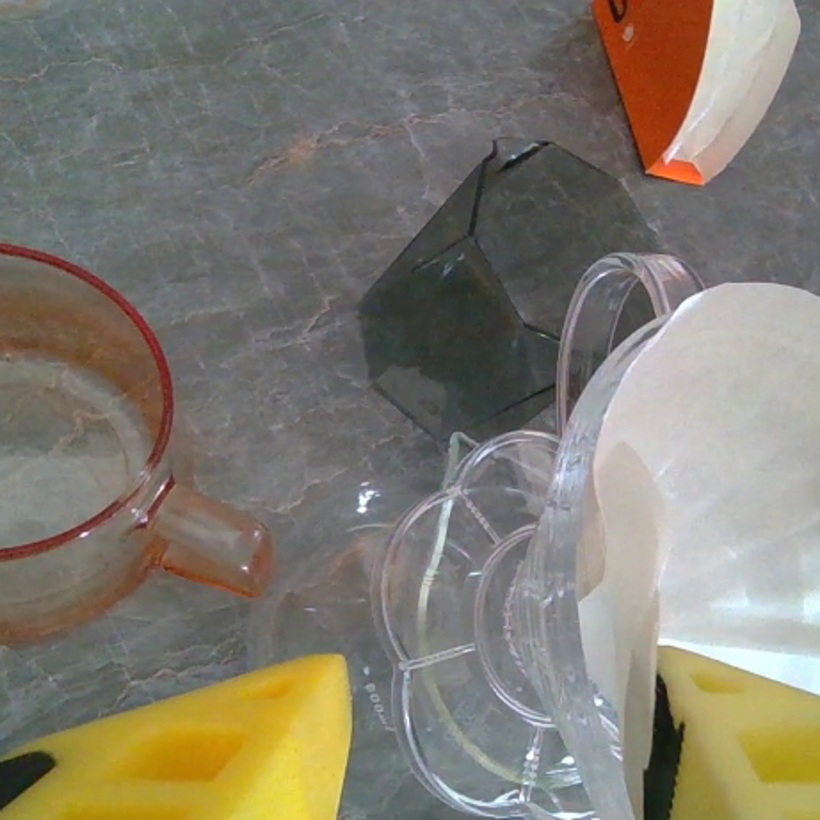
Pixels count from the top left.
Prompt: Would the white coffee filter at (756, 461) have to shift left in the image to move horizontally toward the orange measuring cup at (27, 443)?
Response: yes

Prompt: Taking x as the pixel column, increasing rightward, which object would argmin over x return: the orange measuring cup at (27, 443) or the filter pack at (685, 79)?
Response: the orange measuring cup

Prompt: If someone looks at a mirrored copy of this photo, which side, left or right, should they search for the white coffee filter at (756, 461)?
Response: left

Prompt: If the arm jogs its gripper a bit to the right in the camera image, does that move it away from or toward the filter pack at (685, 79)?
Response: toward

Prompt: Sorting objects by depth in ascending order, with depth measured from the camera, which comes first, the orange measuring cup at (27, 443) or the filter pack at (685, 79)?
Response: the orange measuring cup

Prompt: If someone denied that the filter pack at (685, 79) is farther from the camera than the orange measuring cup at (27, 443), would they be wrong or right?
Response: wrong

